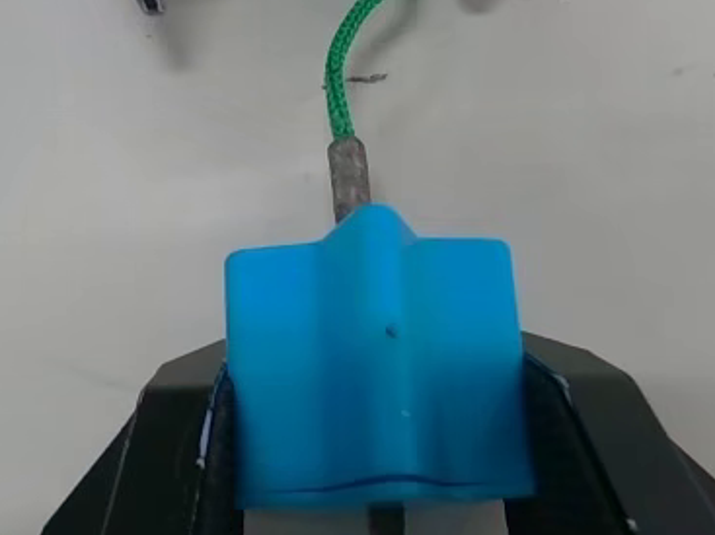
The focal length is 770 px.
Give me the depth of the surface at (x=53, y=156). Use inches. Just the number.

5

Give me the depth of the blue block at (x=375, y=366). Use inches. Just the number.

3

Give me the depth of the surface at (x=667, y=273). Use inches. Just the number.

4

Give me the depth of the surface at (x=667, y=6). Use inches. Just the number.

5

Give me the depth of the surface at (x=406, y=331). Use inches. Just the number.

3

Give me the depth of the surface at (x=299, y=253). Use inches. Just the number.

3

